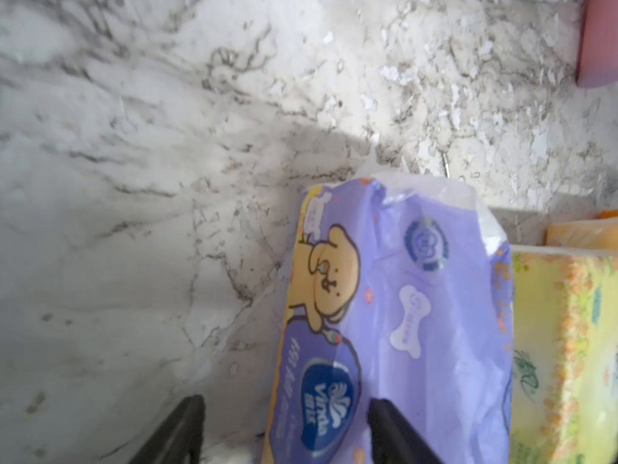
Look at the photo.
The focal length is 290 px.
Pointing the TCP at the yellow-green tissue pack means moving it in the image up.
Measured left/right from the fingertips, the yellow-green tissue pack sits 13.8cm right.
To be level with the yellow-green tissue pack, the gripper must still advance 5.1cm.
